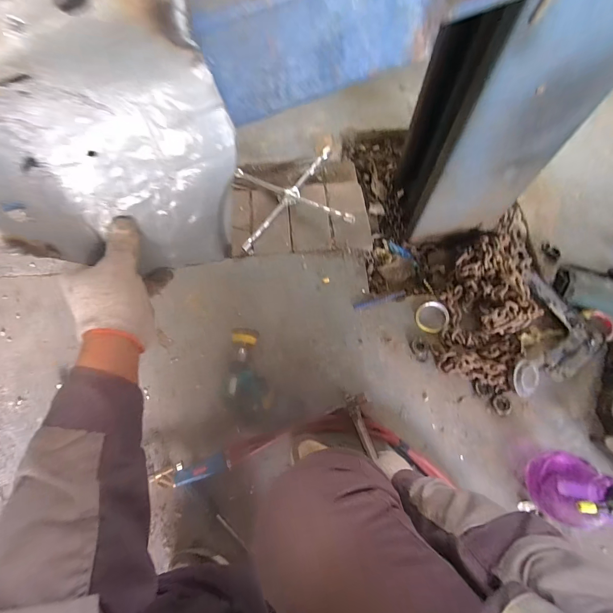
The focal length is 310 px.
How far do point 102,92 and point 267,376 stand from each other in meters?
0.65

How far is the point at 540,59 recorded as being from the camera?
18.19 inches

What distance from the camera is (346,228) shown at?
908mm

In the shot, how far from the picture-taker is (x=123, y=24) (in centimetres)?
19.2

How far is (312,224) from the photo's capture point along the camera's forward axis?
36.64 inches

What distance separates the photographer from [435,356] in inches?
31.08

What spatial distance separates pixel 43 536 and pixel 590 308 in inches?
43.54

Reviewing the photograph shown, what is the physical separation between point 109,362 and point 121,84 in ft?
0.78

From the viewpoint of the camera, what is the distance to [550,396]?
758mm

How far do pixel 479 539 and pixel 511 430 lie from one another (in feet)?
1.50

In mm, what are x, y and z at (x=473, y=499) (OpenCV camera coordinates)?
(241, 278, 453)

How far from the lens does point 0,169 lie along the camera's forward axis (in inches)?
9.44

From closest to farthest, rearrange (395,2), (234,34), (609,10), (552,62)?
(234,34)
(395,2)
(609,10)
(552,62)

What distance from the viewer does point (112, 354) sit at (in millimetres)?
294

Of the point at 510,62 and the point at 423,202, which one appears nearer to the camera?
the point at 510,62

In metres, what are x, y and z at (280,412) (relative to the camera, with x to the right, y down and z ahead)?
(-0.062, 0.252, 0.752)

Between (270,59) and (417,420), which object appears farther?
(417,420)

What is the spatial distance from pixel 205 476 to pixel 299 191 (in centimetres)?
79.2

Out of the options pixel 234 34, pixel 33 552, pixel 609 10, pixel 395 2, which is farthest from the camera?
pixel 609 10

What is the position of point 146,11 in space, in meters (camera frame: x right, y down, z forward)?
(-0.097, -0.178, 0.190)

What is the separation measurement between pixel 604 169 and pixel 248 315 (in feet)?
4.00

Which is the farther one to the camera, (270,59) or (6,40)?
(270,59)

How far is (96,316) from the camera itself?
0.938 ft
